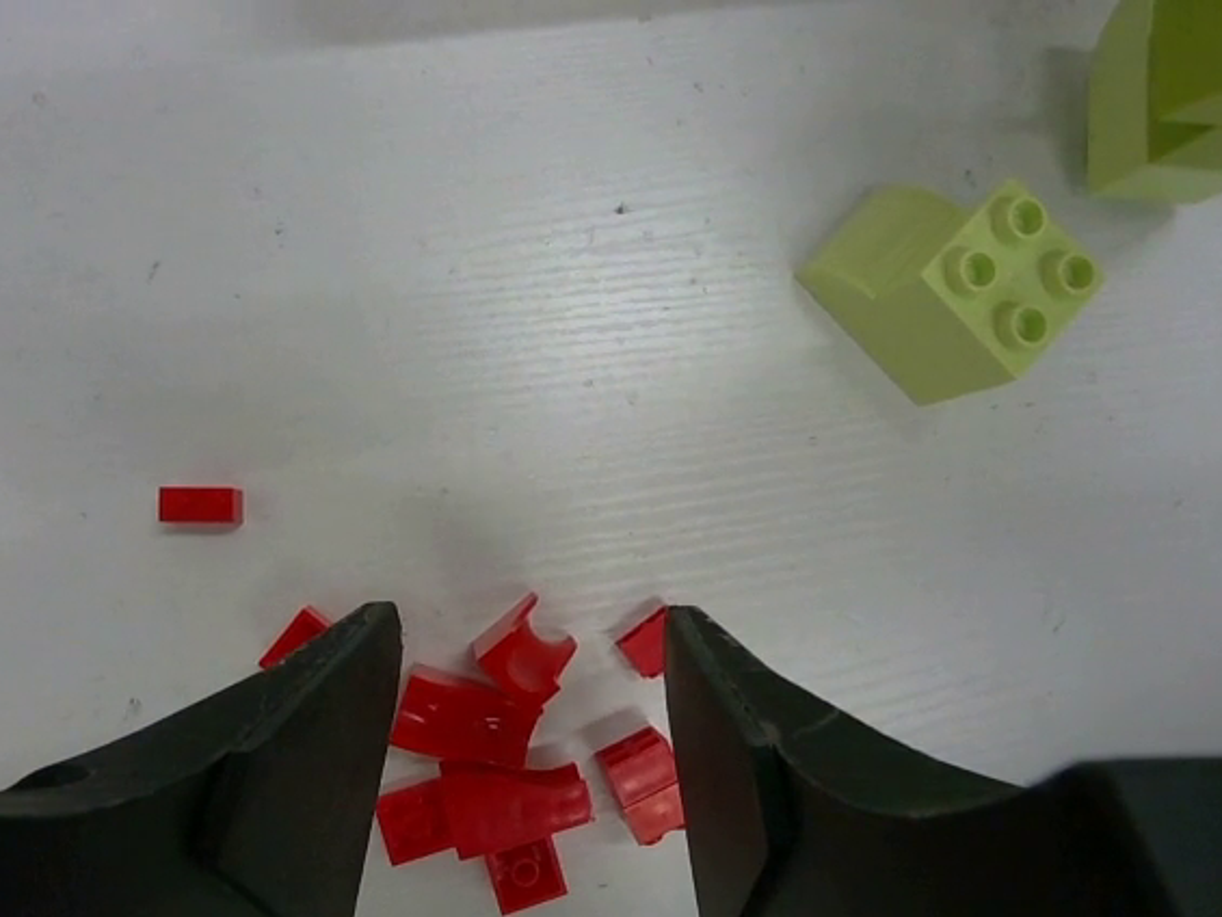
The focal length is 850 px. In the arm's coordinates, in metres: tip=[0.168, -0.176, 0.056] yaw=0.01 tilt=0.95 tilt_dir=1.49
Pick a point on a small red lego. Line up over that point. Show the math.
Small red lego: at (524, 874)
Where the gripper would land: (524, 612)
Gap right in the image ≈ -0.001 m
Gap up in the image ≈ -0.060 m
Image right, in the arm's axes = (cos(yaw), sin(yaw)) = (cos(0.01), sin(0.01)) = (1.000, 0.010)
Image up, in the arm's axes = (-sin(yaw), cos(yaw)) = (-0.010, 1.000)
Move = gap right · image right + gap up · image up = -0.001 · (1.000, 0.010) + (-0.060) · (-0.010, 1.000) = (0.000, -0.060) m
Target = tip + move = (0.168, -0.176) + (0.000, -0.060) = (0.168, -0.236) m
Length of the move = √(0.000² + (-0.060)²) = 0.060 m
Lined up before moving (within 0.02 m)? 0.060 ≥ 0.02, so no
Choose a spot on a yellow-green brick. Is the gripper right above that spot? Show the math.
Yellow-green brick: at (952, 293)
Where the gripper would land: (524, 612)
Gap right in the image ≈ 0.087 m
Gap up in the image ≈ 0.067 m
Image right, in the arm's axes = (cos(yaw), sin(yaw)) = (cos(0.01), sin(0.01)) = (1.000, 0.010)
Image up, in the arm's axes = (-sin(yaw), cos(yaw)) = (-0.010, 1.000)
Move = gap right · image right + gap up · image up = 0.087 · (1.000, 0.010) + 0.067 · (-0.010, 1.000) = (0.086, 0.068) m
Target = tip + move = (0.168, -0.176) + (0.086, 0.068) = (0.254, -0.108) m
Length of the move = √(0.086² + 0.068²) = 0.110 m
Lined up (within 0.02 m)? 0.110 ≥ 0.02, so no
